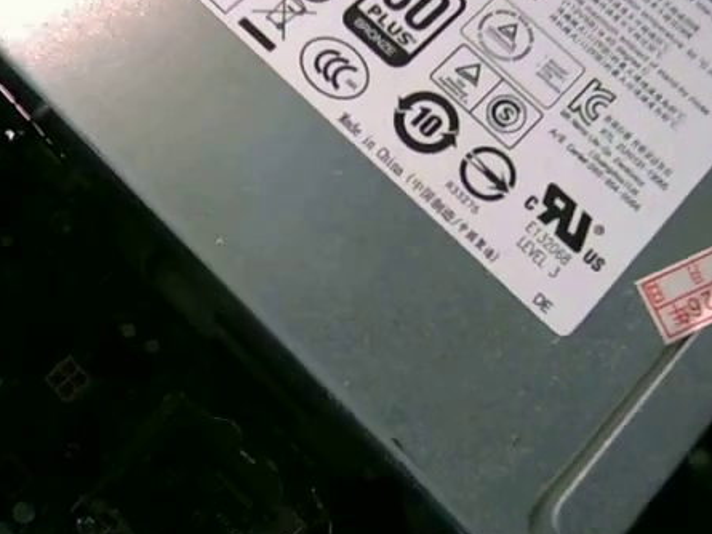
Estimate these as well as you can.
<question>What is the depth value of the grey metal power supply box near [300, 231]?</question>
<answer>roughly 6.2 centimetres</answer>
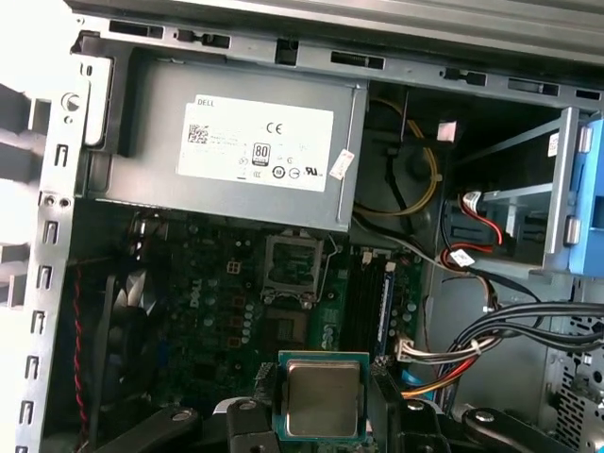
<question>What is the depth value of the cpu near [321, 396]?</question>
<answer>roughly 15.1 centimetres</answer>
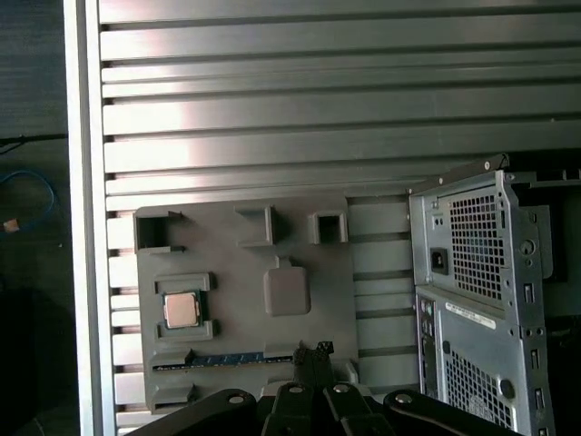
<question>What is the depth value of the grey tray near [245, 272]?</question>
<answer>roughly 36.8 centimetres</answer>
